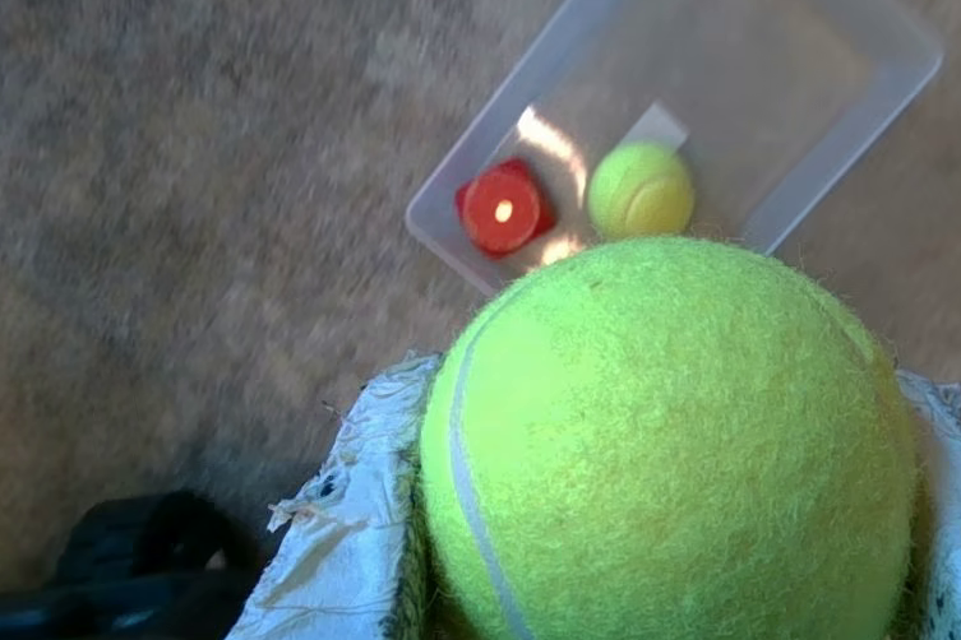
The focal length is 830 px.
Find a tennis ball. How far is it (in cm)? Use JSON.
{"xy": [641, 193], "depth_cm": 47.8}
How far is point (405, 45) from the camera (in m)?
0.518
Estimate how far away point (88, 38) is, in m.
0.522
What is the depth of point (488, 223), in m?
0.496
